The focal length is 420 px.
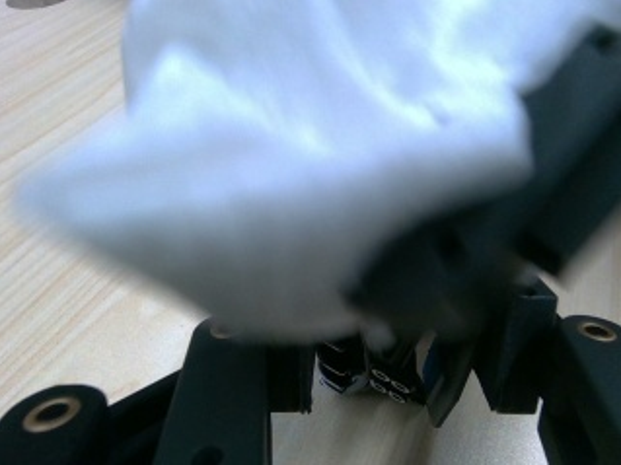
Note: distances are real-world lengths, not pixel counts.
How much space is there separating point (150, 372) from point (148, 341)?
0.037 ft

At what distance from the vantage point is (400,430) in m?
0.117

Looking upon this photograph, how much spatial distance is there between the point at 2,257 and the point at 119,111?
96 mm

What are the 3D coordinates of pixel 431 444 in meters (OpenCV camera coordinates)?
(0.033, 0.059, 0.114)

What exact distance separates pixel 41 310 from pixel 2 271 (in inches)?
1.12

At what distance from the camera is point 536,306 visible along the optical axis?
0.221ft

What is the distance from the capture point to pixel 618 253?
0.146 meters

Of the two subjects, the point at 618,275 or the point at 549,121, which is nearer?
the point at 549,121

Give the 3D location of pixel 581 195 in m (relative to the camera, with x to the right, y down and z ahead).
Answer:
(0.027, -0.004, 0.040)

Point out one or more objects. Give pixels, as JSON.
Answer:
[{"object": "wipe", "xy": [306, 164]}]

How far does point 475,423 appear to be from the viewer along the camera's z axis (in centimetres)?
11.6

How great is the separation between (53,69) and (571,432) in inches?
12.22

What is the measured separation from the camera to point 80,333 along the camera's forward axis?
14.7 cm

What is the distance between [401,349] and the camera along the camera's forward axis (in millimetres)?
87

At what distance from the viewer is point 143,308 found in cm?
15.1

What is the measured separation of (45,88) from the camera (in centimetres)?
25.2

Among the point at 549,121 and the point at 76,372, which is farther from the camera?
the point at 76,372

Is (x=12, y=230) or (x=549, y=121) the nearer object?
(x=549, y=121)
